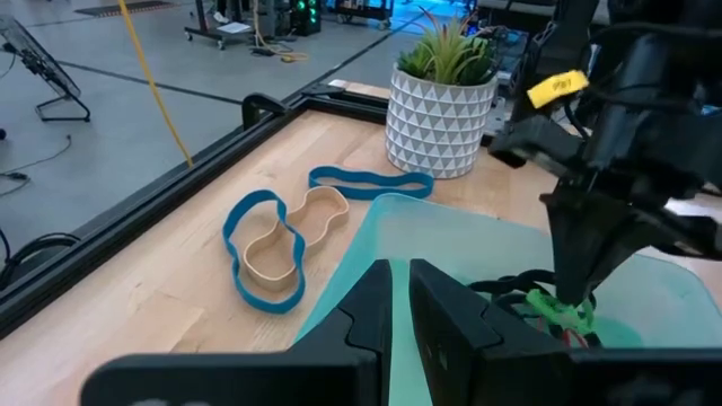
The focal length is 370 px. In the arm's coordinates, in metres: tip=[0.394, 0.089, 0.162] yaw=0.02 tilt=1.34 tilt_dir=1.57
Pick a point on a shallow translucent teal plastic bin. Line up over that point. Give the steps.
Shallow translucent teal plastic bin: pixel (658, 311)
Going straight down, the gripper lands: below the image
Offset right in the image ≈ 0.240 m
Offset up in the image ≈ 0.117 m
Image right, in the arm's axes = (cos(yaw), sin(yaw)) = (cos(0.02), sin(0.02)) = (1.000, 0.020)
Image up, in the arm's axes = (-sin(yaw), cos(yaw)) = (-0.020, 1.000)
Move = offset right × image right + offset up × image up = 0.240 × (1.000, 0.020) + 0.117 × (-0.020, 1.000) = (0.238, 0.122) m
New position = tip + move = (0.394, 0.089) + (0.238, 0.122) = (0.632, 0.211) m
Distance to move = √(0.238² + 0.122²) = 0.267 m
Lined up already (within 0.02 m)? 0.267 ≥ 0.02, so no
